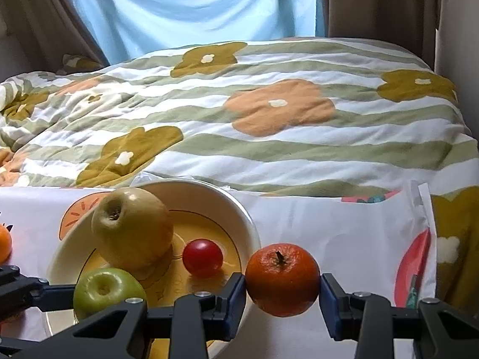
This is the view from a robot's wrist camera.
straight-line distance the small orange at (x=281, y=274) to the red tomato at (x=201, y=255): 12.1 cm
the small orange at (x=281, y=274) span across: 3.2 cm
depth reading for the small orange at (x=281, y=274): 12.8 cm
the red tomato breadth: 3.2 cm
